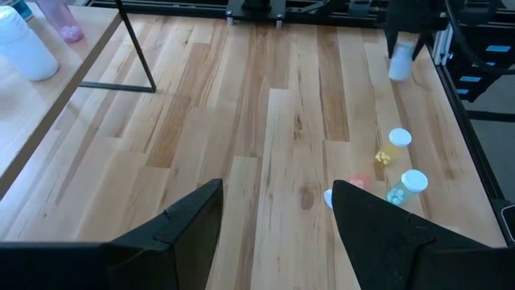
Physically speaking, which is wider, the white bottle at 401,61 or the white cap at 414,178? the white bottle
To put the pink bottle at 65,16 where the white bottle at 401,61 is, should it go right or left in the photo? right
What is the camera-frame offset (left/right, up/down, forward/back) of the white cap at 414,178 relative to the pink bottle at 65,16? right 39.4 cm; down 17.9 cm; forward 2.3 cm
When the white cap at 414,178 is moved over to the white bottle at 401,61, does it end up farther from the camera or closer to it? farther
